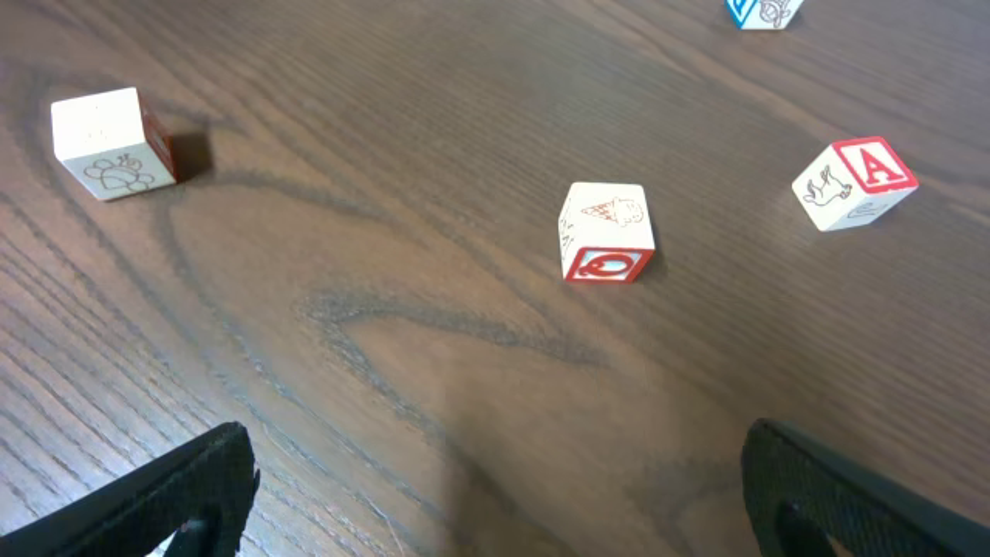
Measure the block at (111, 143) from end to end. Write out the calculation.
True size ≈ 4.1 cm
Opposite edges: (102, 93), (122, 196)
Size in pixels = √((122 - 102)² + (196 - 93)²) = 105 px
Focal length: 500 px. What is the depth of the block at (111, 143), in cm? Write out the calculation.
Distance from the camera = focal length × true size / size in pixels = 500 × 4.1 / 105 = 19.5 cm
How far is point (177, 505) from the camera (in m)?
0.077
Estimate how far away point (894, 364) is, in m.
0.207
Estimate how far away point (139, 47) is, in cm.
25.3
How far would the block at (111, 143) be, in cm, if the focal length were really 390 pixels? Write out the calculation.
Distance from the camera = focal length × true size / size in pixels = 390 × 4.1 / 105 = 15.2 cm
